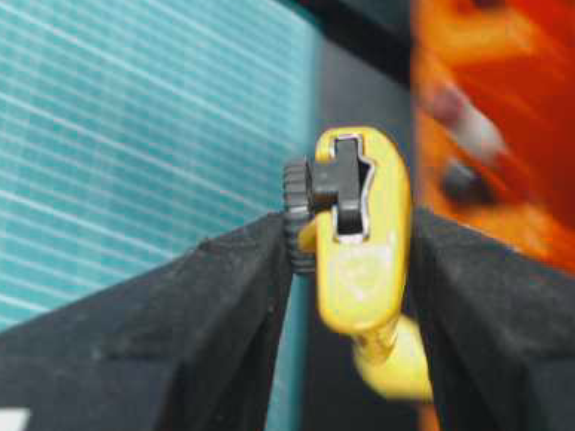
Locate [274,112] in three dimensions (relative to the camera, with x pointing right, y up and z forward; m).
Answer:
(-0.008, 0.064, 0.602)

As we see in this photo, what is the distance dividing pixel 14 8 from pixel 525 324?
442mm

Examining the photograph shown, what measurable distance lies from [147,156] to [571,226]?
224 mm

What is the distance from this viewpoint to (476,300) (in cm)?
10.9

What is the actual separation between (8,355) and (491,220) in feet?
1.176

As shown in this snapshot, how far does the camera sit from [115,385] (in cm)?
8.0

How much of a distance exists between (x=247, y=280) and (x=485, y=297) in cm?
2.7

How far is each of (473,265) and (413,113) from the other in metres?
0.595

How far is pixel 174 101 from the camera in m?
0.547

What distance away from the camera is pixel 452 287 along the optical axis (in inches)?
4.67

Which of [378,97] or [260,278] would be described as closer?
[260,278]

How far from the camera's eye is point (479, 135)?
1.376 feet

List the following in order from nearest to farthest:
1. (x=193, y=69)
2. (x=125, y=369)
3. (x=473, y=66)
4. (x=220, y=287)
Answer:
(x=125, y=369), (x=220, y=287), (x=473, y=66), (x=193, y=69)

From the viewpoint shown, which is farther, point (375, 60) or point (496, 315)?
point (375, 60)

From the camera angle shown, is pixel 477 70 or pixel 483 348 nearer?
pixel 483 348

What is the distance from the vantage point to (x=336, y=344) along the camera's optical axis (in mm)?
574

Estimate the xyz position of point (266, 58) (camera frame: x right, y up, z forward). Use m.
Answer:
(-0.013, 0.100, 0.616)

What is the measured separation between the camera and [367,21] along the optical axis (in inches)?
27.10

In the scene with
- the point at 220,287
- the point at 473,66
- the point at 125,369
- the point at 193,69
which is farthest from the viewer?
the point at 193,69

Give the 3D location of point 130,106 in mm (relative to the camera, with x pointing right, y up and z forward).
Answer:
(-85, 59, 524)

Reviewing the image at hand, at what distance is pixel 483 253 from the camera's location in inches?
4.89

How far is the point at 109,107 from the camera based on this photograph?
51.4 centimetres
